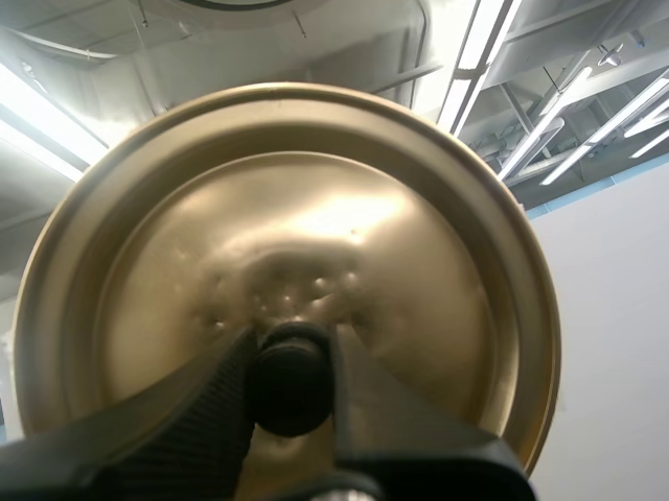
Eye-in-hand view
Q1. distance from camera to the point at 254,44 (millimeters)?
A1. 1773

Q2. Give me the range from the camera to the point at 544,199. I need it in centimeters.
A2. 532.1

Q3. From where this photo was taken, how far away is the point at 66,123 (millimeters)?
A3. 1535

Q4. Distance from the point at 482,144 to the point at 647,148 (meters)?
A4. 2.132

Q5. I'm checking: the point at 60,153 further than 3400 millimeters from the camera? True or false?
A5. False.

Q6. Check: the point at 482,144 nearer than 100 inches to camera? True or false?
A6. False.

